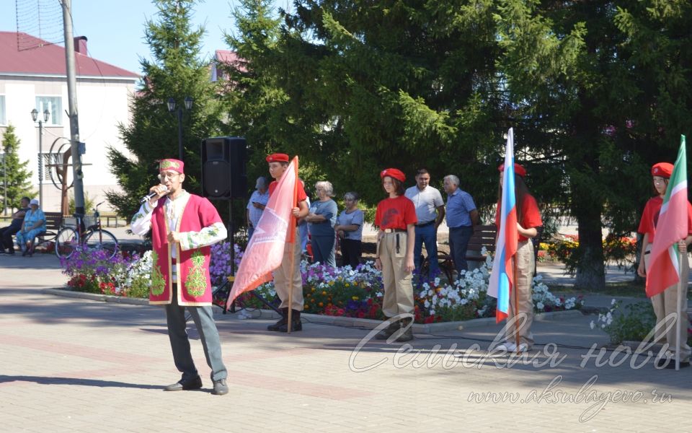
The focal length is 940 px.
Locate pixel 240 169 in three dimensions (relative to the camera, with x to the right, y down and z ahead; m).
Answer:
(-1.51, -0.66, 13.47)

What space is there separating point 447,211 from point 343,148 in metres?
3.92

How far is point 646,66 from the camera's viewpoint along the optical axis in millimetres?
14352

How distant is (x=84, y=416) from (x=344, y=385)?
222 centimetres

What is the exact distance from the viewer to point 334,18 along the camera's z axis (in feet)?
59.3

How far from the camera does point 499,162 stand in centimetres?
1540

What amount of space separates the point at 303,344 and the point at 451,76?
685 cm

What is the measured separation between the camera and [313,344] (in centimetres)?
1048

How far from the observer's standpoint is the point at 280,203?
11.1 metres

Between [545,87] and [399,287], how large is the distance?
5.33m

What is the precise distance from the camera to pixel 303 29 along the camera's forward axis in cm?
2038

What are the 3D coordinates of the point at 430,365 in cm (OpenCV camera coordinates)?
(81, 143, 903)

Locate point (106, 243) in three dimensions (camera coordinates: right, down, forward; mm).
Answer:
(-5532, 624, 21750)

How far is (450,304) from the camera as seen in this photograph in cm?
1184

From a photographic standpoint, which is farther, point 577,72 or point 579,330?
point 577,72

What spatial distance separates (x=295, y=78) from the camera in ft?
59.3

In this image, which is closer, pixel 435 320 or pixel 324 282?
pixel 435 320

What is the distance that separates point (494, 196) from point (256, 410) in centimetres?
945

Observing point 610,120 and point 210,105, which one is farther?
point 210,105

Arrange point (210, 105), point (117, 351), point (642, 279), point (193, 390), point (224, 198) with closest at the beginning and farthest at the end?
point (193, 390) → point (117, 351) → point (224, 198) → point (642, 279) → point (210, 105)

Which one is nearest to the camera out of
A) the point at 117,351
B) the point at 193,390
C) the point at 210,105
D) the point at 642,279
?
the point at 193,390

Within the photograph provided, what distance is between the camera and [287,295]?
451 inches

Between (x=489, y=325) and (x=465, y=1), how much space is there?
18.9ft
